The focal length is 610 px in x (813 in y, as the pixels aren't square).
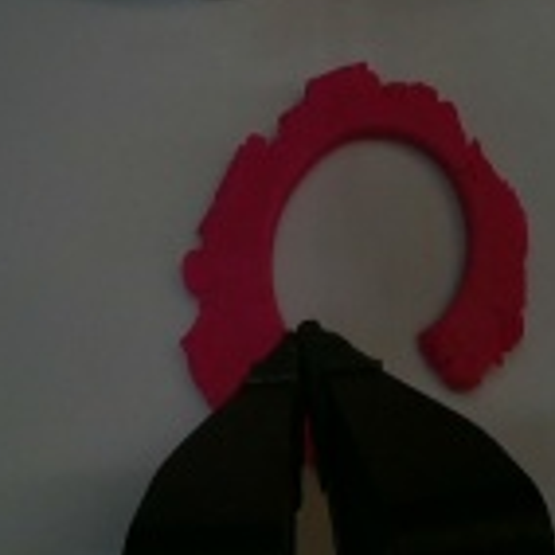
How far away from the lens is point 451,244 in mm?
178

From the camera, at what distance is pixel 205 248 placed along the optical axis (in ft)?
0.554

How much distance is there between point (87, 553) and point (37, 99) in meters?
0.096

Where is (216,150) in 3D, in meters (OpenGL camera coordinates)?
(-0.018, 0.028, -0.179)

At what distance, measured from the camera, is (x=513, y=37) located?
199mm

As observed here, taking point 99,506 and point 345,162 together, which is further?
point 345,162

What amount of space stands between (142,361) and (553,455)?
11.2 cm

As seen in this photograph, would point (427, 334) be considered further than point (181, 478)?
Yes

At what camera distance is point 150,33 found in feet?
0.612

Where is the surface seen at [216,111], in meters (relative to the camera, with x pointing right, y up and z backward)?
(-0.018, 0.037, -0.182)

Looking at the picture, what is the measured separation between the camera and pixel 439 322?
0.555ft

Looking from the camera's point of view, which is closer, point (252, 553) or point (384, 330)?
point (252, 553)

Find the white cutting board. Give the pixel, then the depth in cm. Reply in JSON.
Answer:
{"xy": [25, 349], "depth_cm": 15.9}

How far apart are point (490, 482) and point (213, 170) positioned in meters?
0.118

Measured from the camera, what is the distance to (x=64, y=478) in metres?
0.152

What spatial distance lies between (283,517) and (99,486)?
90mm

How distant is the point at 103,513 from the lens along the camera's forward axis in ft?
0.494

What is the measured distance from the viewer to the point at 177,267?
16.8cm
